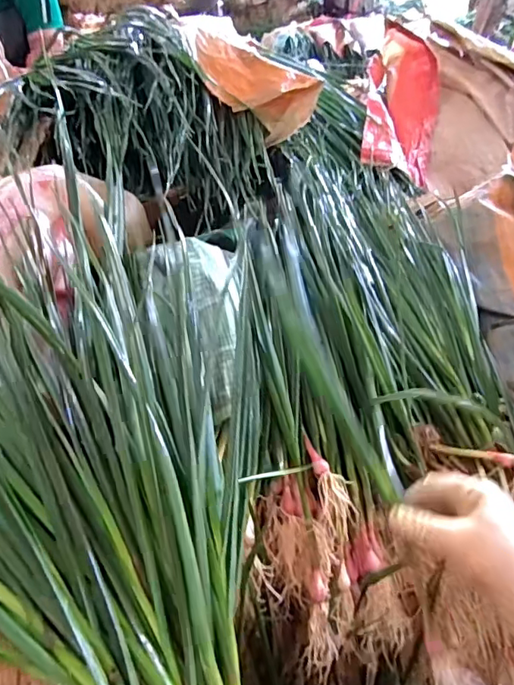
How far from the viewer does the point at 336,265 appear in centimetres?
59.4

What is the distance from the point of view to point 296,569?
471mm

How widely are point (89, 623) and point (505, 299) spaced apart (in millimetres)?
530

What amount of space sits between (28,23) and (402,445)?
1.64 meters

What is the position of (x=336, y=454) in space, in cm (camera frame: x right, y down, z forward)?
(7.8, 11.0, 51.2)

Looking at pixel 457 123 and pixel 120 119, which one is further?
pixel 457 123

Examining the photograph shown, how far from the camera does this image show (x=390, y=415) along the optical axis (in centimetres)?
52.7

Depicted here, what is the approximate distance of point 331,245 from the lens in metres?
0.62

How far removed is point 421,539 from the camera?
0.38m

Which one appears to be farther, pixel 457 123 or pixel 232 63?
pixel 457 123

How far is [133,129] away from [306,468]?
541 millimetres

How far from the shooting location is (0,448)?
1.197ft

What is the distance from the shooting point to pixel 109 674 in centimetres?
29.4

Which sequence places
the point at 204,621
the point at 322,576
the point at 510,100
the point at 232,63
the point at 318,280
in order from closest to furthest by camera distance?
the point at 204,621 → the point at 322,576 → the point at 318,280 → the point at 232,63 → the point at 510,100

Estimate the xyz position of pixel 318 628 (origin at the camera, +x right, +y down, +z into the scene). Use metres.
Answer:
(0.052, 0.240, 0.443)

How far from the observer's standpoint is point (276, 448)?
49.0 centimetres

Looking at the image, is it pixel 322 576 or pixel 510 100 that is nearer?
pixel 322 576

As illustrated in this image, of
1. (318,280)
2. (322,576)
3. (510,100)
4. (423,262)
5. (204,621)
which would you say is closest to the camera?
(204,621)

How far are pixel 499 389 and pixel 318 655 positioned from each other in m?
0.30

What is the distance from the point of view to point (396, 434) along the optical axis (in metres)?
0.52

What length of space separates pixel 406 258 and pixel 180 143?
352 millimetres

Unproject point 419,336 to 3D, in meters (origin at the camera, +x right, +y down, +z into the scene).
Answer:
(0.182, -0.008, 0.581)

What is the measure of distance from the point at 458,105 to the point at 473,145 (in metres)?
0.15
